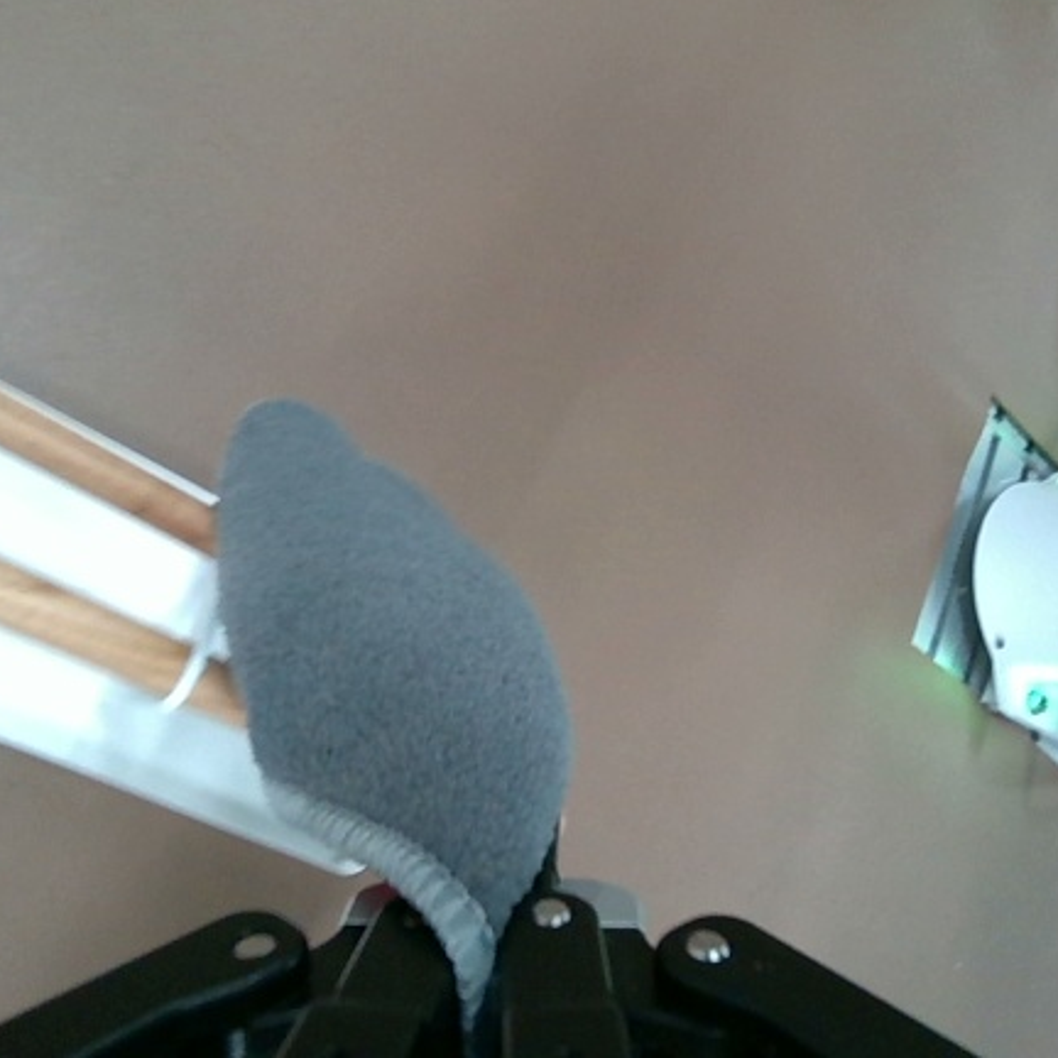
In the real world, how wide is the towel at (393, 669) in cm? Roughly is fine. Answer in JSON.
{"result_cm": 5}
